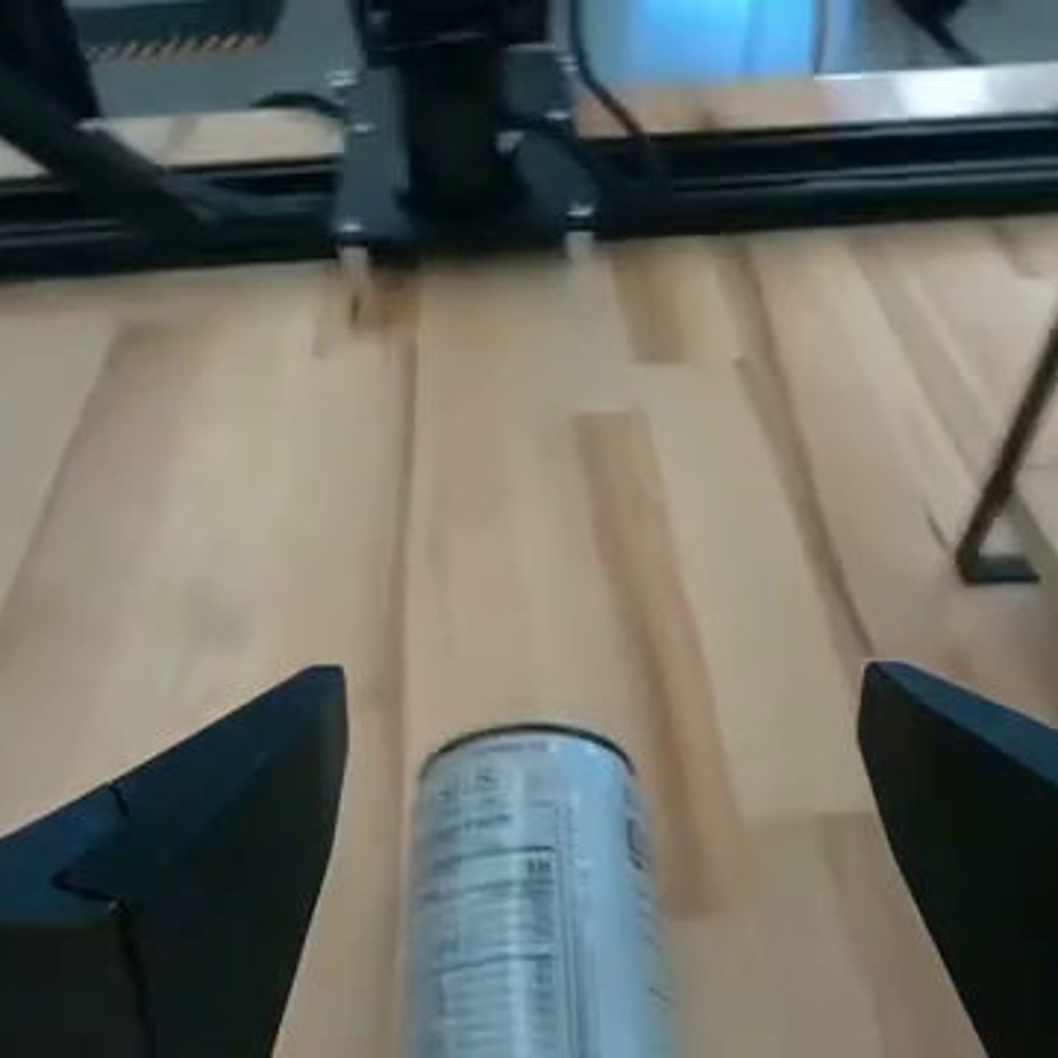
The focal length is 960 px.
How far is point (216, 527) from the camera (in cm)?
34.7
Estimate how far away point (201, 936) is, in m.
0.070
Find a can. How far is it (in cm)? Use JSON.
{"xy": [524, 868], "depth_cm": 19.3}
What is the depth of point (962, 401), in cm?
37.9
